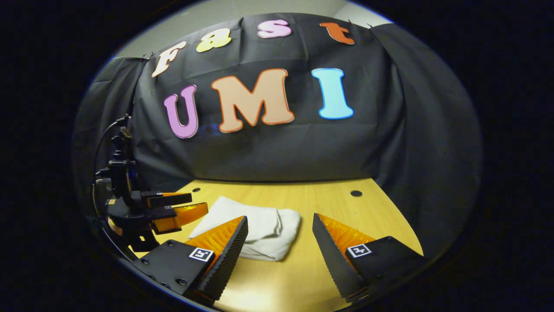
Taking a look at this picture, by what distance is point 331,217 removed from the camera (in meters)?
0.419

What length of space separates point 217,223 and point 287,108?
1.930ft

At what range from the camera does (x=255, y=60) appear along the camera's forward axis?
49.9cm

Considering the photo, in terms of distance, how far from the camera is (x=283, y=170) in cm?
68.7

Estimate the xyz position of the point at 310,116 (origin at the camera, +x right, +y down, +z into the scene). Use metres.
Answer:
(0.146, -0.221, 0.587)

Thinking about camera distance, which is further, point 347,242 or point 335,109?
point 335,109

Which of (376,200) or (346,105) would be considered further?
(346,105)

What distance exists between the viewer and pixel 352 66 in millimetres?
482

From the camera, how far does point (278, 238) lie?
1.049ft

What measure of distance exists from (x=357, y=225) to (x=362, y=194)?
8.29 inches

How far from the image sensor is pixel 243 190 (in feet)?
2.242

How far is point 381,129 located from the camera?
546mm

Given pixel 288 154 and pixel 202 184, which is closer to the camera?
pixel 288 154

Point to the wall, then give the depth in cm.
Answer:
(277,156), 66.3 cm

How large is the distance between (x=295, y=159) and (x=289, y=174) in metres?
0.094

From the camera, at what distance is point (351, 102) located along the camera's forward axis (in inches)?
21.10

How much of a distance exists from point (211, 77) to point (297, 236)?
0.841 metres

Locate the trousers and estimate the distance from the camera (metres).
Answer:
(255, 234), 0.356 metres

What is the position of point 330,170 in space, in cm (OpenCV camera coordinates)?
(25.8, 6.1, 64.9)
